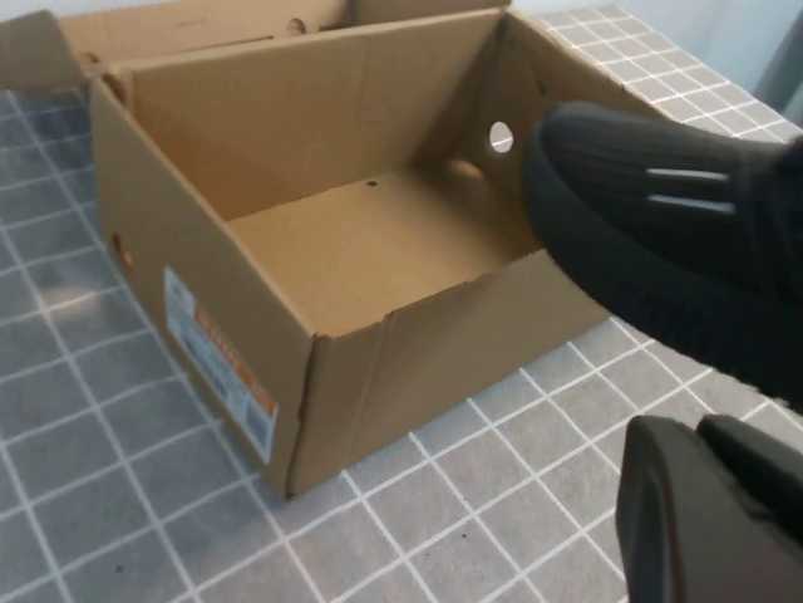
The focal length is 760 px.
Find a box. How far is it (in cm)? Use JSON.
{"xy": [316, 226], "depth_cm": 55.3}
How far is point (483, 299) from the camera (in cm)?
37.6
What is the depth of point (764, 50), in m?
1.155
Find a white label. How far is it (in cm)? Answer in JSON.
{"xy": [205, 344], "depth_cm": 40.6}
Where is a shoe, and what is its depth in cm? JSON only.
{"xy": [673, 220], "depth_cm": 23.4}
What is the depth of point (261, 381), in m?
0.363
